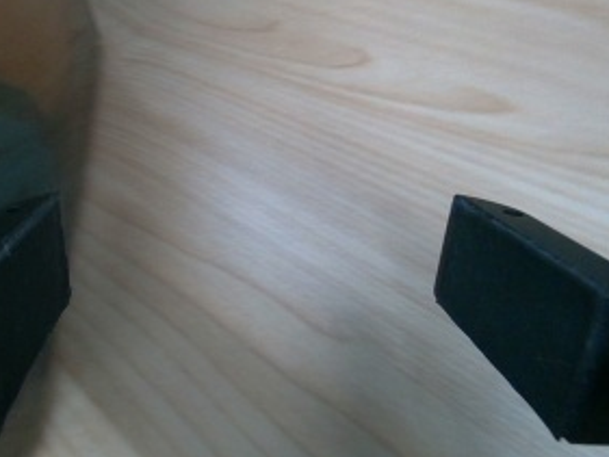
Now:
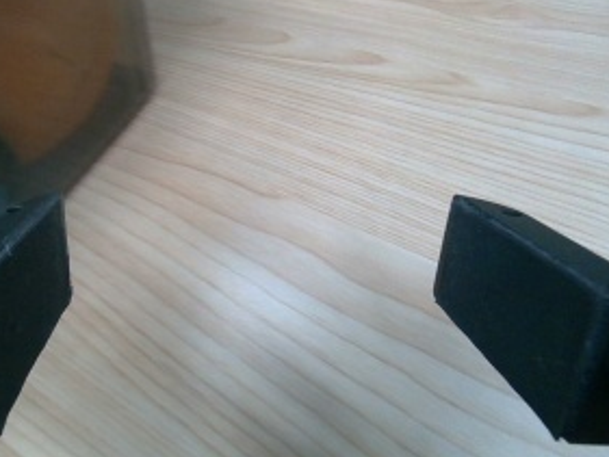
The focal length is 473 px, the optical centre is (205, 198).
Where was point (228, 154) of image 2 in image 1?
[277, 254]
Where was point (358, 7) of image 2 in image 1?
[471, 12]
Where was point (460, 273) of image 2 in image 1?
on the gripper
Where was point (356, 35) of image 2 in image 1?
[467, 61]
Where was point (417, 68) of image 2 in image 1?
[561, 126]
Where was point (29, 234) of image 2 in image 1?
on the gripper
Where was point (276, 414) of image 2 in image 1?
out of view
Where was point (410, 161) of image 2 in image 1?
hidden
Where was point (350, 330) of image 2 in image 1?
out of view
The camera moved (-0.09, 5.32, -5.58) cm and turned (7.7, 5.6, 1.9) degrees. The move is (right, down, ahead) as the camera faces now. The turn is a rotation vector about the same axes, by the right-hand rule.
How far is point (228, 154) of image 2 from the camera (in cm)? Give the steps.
Match in image 1: (277, 254)
Lens distortion: small
Corrected for the turn = (277, 254) rotated by (-7.7, -5.6, -1.9) degrees = (234, 317)
Shift in y = 317 - 154 = 163 px
Pixels from centre = 317 - 198 = 119 px
Depth = (focal length · move down - pixels from centre · move ahead) / shift = (473 · 5.32 - 119 · (-5.58)) / 163 = (2516.36 - (-664.02)) / 163 = 3180.38 / 163 = 19.5 cm
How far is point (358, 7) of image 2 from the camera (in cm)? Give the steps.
Match in image 1: (471, 12)
Lens distortion: small
Corrected for the turn = (471, 12) rotated by (-7.7, -5.6, -1.9) degrees = (399, 82)
Shift in y = 82 - 7 = 75 px
Pixels from centre = 82 - 198 = -116 px
Depth = (focal length · move down - pixels from centre · move ahead) / shift = (473 · 5.32 - (-116) · (-5.58)) / 75 = (2516.36 - 647.28) / 75 = 1869.08 / 75 = 24.9 cm
